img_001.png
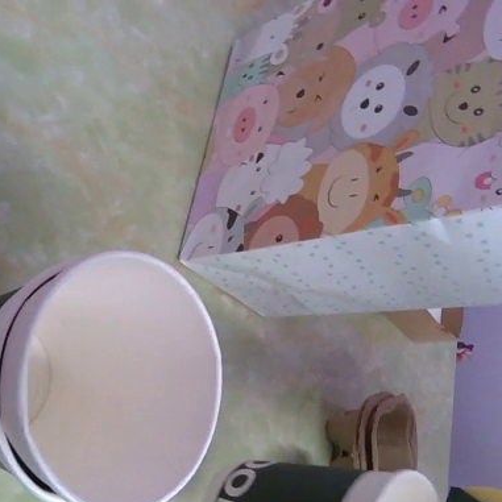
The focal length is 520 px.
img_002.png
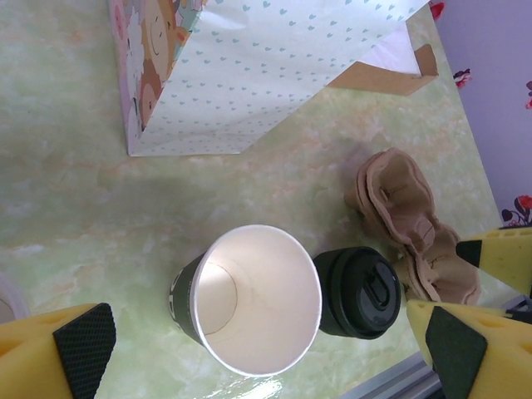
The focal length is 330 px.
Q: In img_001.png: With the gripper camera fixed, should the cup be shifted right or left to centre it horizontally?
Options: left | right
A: right
